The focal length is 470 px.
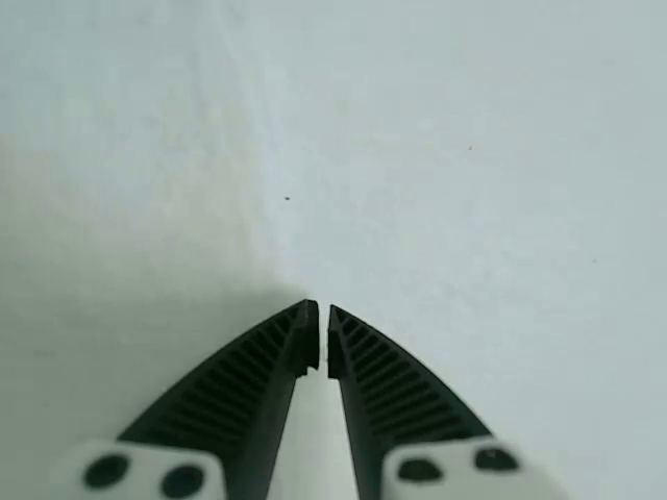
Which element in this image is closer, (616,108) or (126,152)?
(126,152)

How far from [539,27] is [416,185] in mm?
63

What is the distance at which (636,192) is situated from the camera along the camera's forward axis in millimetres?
153

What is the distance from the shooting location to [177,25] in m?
0.119

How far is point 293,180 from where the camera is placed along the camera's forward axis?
0.127 meters

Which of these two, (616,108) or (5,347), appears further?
(616,108)

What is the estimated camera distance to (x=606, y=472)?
0.156 m

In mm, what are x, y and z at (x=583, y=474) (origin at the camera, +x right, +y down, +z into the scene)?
(78, 74, 154)

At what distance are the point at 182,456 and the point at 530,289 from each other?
0.111 metres

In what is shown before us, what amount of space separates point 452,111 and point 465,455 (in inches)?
3.79

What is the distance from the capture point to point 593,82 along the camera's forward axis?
0.148 metres

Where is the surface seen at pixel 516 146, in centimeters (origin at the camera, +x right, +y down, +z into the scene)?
(5.2, -3.1, 14.2)

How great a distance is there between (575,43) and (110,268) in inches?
5.89

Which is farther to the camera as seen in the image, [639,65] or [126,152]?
[639,65]

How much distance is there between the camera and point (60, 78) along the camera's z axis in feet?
0.372

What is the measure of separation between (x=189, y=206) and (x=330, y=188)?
0.038 metres

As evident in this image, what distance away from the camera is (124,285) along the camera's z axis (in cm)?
11.8

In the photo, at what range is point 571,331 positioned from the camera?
0.490 ft

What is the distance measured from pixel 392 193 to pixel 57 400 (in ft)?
0.332

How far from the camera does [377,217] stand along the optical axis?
13.3cm

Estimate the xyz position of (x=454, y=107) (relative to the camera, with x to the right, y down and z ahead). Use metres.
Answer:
(0.032, -0.042, 0.137)
